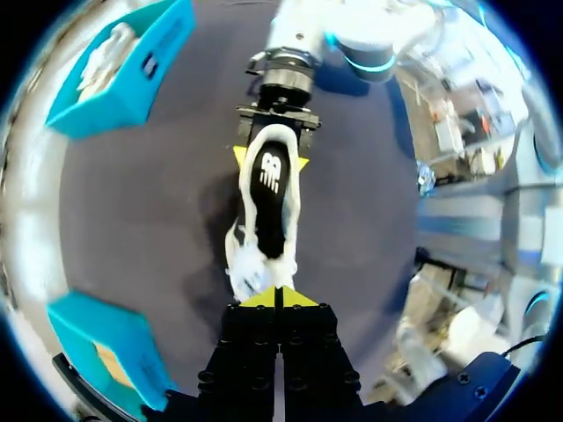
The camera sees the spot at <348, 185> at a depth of 0.348 metres.
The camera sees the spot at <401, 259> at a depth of 0.377 metres.
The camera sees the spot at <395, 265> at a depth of 0.374 metres.
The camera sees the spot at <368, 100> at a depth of 0.359 metres.
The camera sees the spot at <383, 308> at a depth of 0.372 metres.
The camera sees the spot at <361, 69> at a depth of 0.239 metres.
